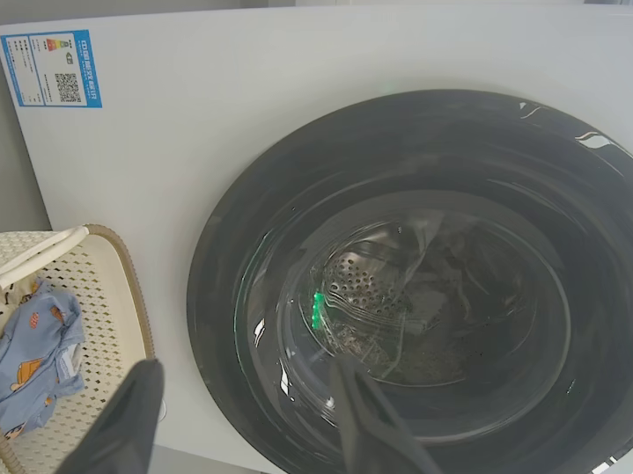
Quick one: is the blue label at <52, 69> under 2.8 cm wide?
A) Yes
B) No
B)
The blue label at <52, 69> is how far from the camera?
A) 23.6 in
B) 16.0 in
B)
